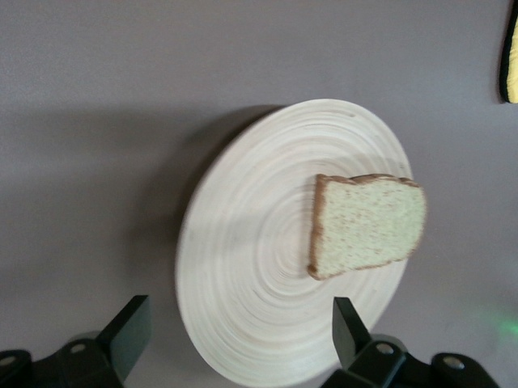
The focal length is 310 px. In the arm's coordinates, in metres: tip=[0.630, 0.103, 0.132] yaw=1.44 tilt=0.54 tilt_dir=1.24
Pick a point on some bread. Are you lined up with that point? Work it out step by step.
Bread: pixel (369, 217)
Spot straight below the gripper: (184, 255)
Offset right in the picture ~ 0.209 m
Offset up in the picture ~ 0.000 m
Picture right, in the arm's axes = (cos(yaw), sin(yaw)) = (cos(1.44), sin(1.44)) = (0.130, 0.991)
Picture up, in the arm's axes = (-sin(yaw), cos(yaw)) = (-0.991, 0.130)
Move = offset right * picture right + offset up * picture up = 0.209 * (0.130, 0.991) + 0.000 * (-0.991, 0.130) = (0.027, 0.207) m
New position = tip + move = (0.630, 0.103) + (0.027, 0.207) = (0.657, 0.310) m
Distance to move = sqrt(0.027**2 + 0.207**2) = 0.209 m
Lined up (within 0.02 m)? 0.209 >= 0.02, so no
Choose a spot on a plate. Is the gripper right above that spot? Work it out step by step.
Plate: pixel (256, 314)
Spot straight below the gripper: (184, 255)
Offset right in the picture ~ 0.077 m
Offset up in the picture ~ -0.091 m
Picture right, in the arm's axes = (cos(yaw), sin(yaw)) = (cos(1.44), sin(1.44)) = (0.130, 0.991)
Picture up, in the arm's axes = (-sin(yaw), cos(yaw)) = (-0.991, 0.130)
Move = offset right * picture right + offset up * picture up = 0.077 * (0.130, 0.991) + (-0.091) * (-0.991, 0.130) = (0.100, 0.064) m
New position = tip + move = (0.630, 0.103) + (0.100, 0.064) = (0.730, 0.167) m
Distance to move = sqrt(0.100**2 + 0.064**2) = 0.119 m
Lined up (within 0.02 m)? 0.119 >= 0.02, so no
